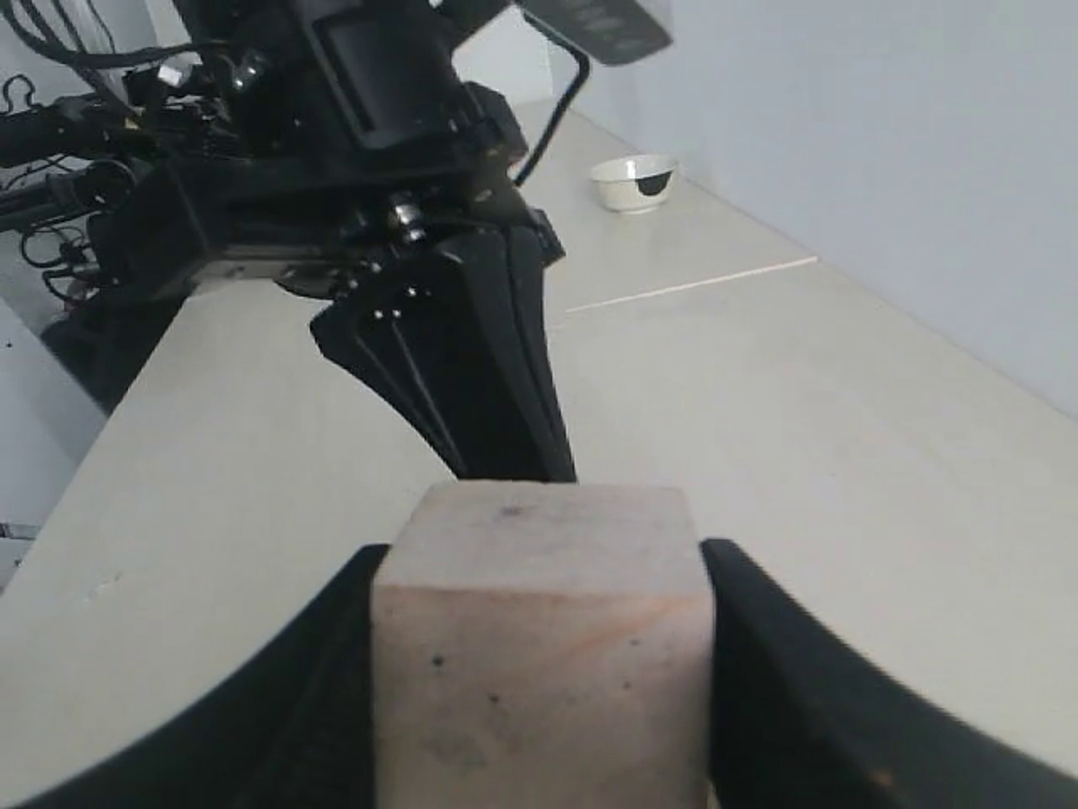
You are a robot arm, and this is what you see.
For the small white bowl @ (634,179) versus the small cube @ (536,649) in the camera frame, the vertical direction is up.
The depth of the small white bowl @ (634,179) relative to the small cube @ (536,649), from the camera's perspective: farther.
